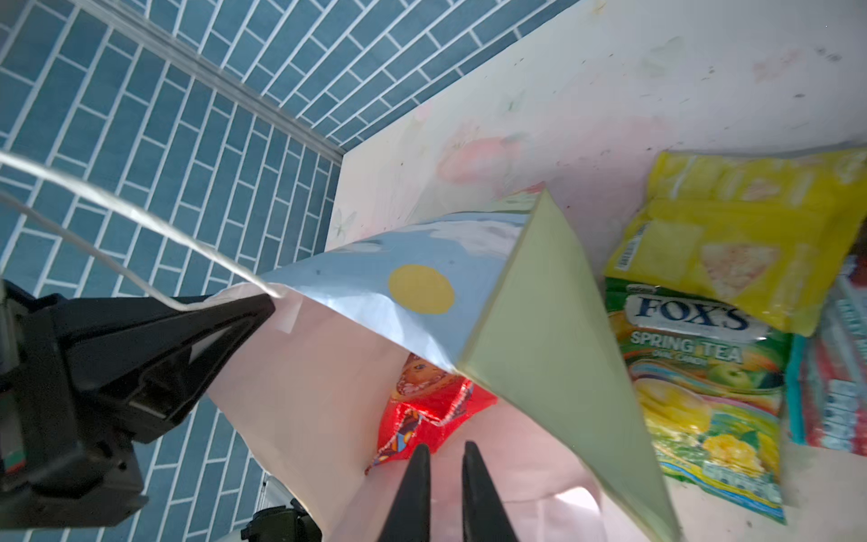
[request] Which of the image's two halves, right or left, should you print if you want the small yellow pack at pixel (742, 232) out of the print?
[reply] left
[request] For the quickest grab of the small yellow pack at pixel (742, 232), should the gripper parked at the right or left edge of the picture be used?
[reply] right
